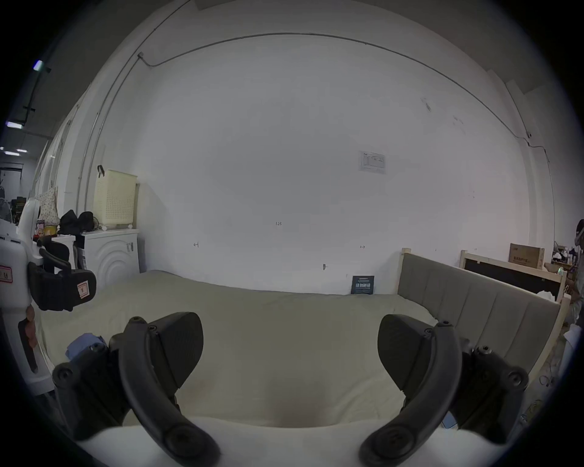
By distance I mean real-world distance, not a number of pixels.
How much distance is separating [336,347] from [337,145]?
123.7 centimetres

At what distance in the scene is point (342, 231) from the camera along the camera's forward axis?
1164 mm

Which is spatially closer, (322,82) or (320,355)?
(320,355)

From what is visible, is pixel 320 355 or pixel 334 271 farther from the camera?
pixel 334 271

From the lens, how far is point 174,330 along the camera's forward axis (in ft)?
0.195

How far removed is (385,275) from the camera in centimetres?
116.3

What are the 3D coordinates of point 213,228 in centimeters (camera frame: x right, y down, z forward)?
(-58.4, -4.2, 119.1)

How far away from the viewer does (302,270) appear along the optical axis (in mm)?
1182

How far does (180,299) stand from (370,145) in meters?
1.655

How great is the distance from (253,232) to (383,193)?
98.5 cm

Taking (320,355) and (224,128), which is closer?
(320,355)

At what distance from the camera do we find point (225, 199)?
118.0 centimetres

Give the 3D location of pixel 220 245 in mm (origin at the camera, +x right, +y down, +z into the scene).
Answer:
(-528, 83, 1193)

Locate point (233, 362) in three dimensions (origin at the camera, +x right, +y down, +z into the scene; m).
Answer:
(-0.194, 0.422, 0.445)

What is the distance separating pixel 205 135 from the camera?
1163 mm

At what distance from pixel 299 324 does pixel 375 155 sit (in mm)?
1238

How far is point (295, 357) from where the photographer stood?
0.509 meters

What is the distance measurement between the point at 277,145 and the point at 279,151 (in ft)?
0.157

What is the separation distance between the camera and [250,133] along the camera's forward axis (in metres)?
1.152

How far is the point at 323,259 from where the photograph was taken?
117.5 centimetres

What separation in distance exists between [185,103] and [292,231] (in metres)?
1.629
